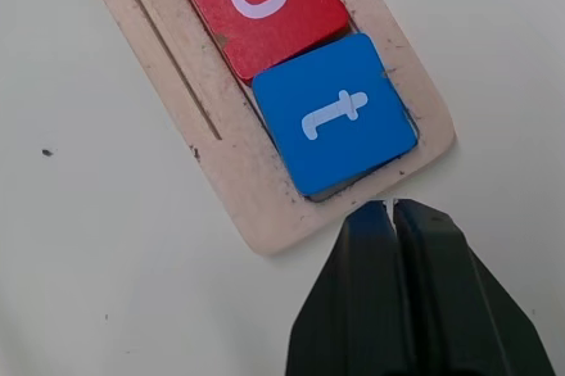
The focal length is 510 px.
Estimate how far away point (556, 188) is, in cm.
13.3
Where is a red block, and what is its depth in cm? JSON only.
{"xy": [266, 0], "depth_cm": 12.9}
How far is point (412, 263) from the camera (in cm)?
7.4
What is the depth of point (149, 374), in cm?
13.3
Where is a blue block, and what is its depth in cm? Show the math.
Position in the image: (335, 116)
Edges: (304, 53), (363, 174)
Apparent size = sqrt((363 - 304)^2 + (174 - 53)^2) = 135 px
True size: about 3.3 cm
Depth = focal length * true size / apparent size = 510 * 3.3 / 135 = 12.5 cm
